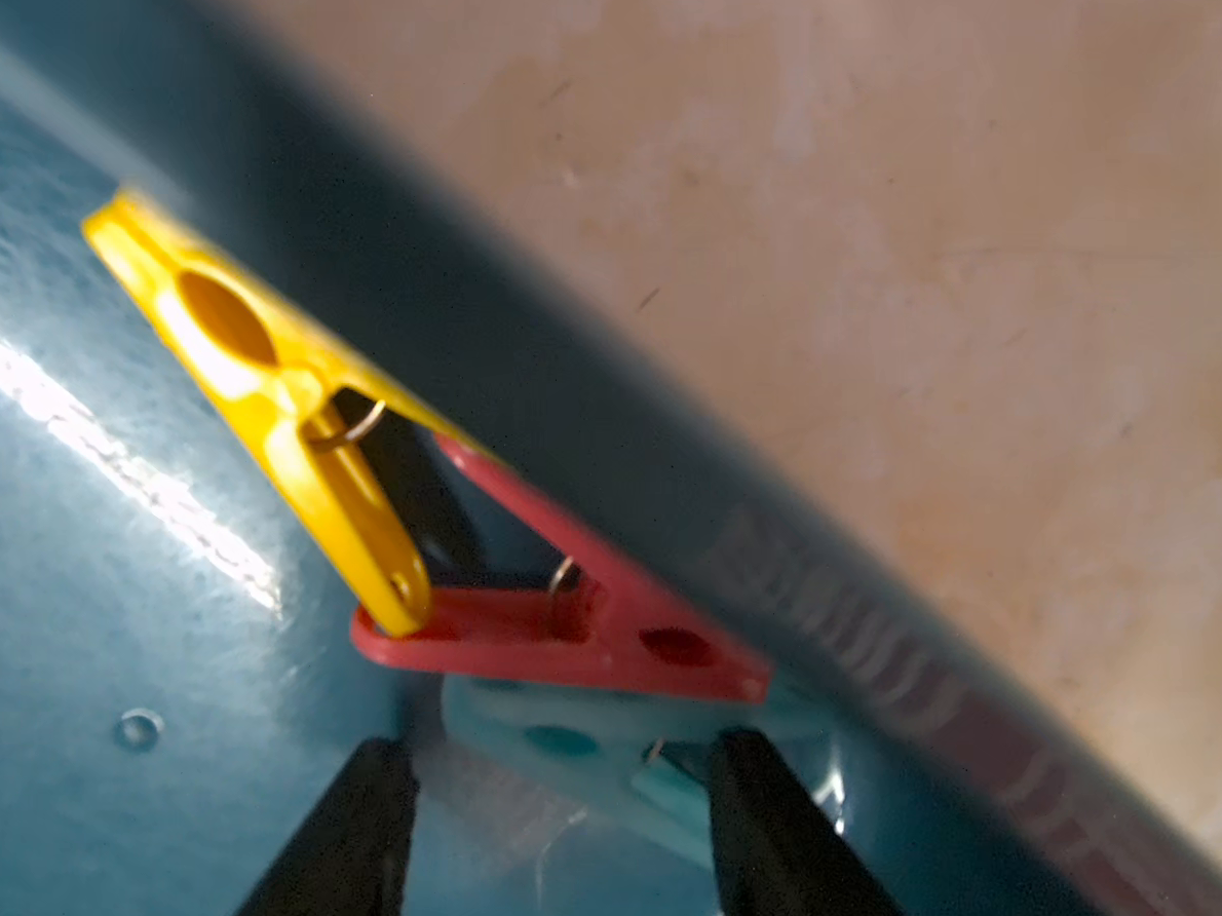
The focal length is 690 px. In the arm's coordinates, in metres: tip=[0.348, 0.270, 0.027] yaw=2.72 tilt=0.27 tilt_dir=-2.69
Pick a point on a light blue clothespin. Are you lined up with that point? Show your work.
Light blue clothespin: at (554, 742)
Where the gripper would land: (546, 761)
Offset right in the image ≈ 0.001 m
Offset up in the image ≈ 0.003 m
Image right, in the arm's axes = (cos(yaw), sin(yaw)) = (cos(2.72), sin(2.72)) = (-0.912, 0.409)
Image up, in the arm's axes = (-sin(yaw), cos(yaw)) = (-0.409, -0.912)
Move = offset right × image right + offset up × image up = 0.001 × (-0.912, 0.409) + 0.003 × (-0.409, -0.912) = (-0.002, -0.002) m
Target = tip + move = (0.348, 0.270) + (-0.002, -0.002) = (0.346, 0.268) m
Distance to move = √((-0.002)² + (-0.002)²) = 0.003 m
Lined up (within 0.02 m)? 0.003 < 0.02, so yes
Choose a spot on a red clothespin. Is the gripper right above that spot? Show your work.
Red clothespin: at (574, 634)
Where the gripper would land: (546, 761)
Offset right in the image ≈ 0.003 m
Offset up in the image ≈ 0.022 m
Image right, in the arm's axes = (cos(yaw), sin(yaw)) = (cos(2.72), sin(2.72)) = (-0.912, 0.409)
Image up, in the arm's axes = (-sin(yaw), cos(yaw)) = (-0.409, -0.912)
Move = offset right × image right + offset up × image up = 0.003 × (-0.912, 0.409) + 0.022 × (-0.409, -0.912) = (-0.012, -0.019) m
Target = tip + move = (0.348, 0.270) + (-0.012, -0.019) = (0.336, 0.251) m
Distance to move = √((-0.012)² + (-0.019)²) = 0.022 m
Lined up (within 0.02 m)? 0.022 ≥ 0.02, so no
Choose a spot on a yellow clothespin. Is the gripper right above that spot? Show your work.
Yellow clothespin: at (253, 369)
Where the gripper would land: (546, 761)
Offset right in the image ≈ -0.033 m
Offset up in the image ≈ 0.057 m
Image right, in the arm's axes = (cos(yaw), sin(yaw)) = (cos(2.72), sin(2.72)) = (-0.912, 0.409)
Image up, in the arm's axes = (-sin(yaw), cos(yaw)) = (-0.409, -0.912)
Move = offset right × image right + offset up × image up = -0.033 × (-0.912, 0.409) + 0.057 × (-0.409, -0.912) = (0.007, -0.065) m
Target = tip + move = (0.348, 0.270) + (0.007, -0.065) = (0.355, 0.205) m
Distance to move = √(0.007² + (-0.065)²) = 0.065 m
Lined up (within 0.02 m)? 0.065 ≥ 0.02, so no
